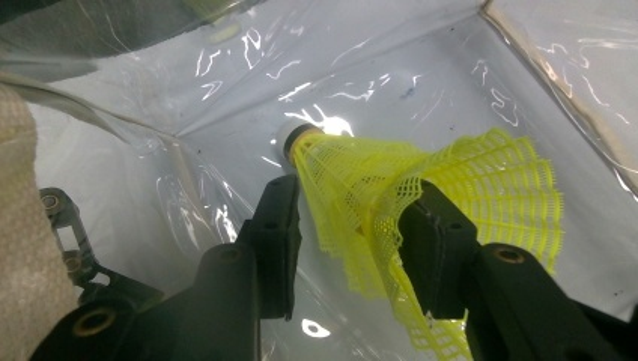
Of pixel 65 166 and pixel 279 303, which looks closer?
pixel 279 303

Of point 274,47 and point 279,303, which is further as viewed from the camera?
point 274,47

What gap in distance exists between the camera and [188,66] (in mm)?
230

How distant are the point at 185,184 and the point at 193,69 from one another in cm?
8.6

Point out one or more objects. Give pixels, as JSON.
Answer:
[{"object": "yellow shuttlecock", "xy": [416, 181]}]

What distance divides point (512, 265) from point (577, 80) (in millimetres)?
216

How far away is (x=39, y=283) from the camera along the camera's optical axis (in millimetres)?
67

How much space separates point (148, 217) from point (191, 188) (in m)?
0.033

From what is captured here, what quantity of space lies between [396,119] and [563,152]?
4.15 inches

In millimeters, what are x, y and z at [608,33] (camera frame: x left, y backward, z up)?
(-199, -223, 100)

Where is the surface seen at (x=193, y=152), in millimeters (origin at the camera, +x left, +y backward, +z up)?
(80, -208, 17)

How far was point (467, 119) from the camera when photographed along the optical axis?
0.211m

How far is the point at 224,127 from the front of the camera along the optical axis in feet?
0.703

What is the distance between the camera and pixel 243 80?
0.225 metres

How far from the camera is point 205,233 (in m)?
0.189

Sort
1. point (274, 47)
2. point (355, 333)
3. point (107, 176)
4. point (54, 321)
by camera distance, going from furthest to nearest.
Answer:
point (274, 47)
point (107, 176)
point (355, 333)
point (54, 321)

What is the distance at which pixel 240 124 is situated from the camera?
0.215m

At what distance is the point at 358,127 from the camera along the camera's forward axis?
0.695ft
